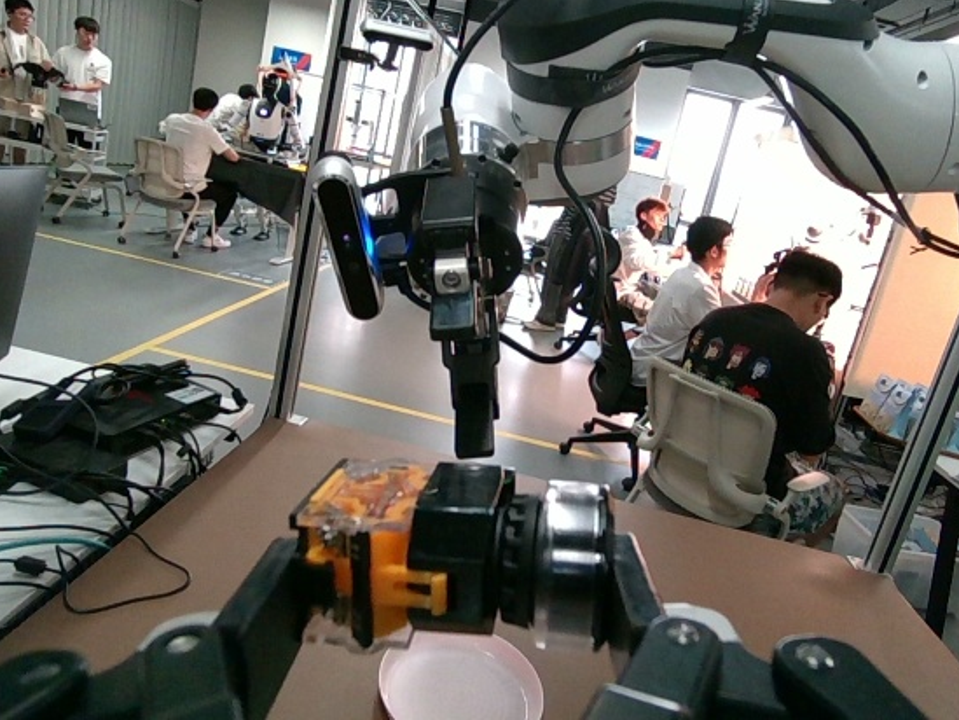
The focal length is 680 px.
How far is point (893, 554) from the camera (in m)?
1.323
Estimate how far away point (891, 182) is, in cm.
46.7
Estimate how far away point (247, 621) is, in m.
0.120
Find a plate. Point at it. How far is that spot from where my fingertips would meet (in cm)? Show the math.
Where the fingertips would meet: pixel (455, 564), depth: about 16.4 cm
Plate: pixel (448, 677), depth: about 76.4 cm
Ahead = object depth - fingertip depth = 76.4 - 16.4 = 60.0 cm
Right of the fingertips: about -4.6 cm
Down from the fingertips: about 35.6 cm
Distance = sqrt(ahead^2 + right^2 + down^2) = sqrt(60.0^2 + (-4.6)^2 + 35.6^2) = 69.9 cm
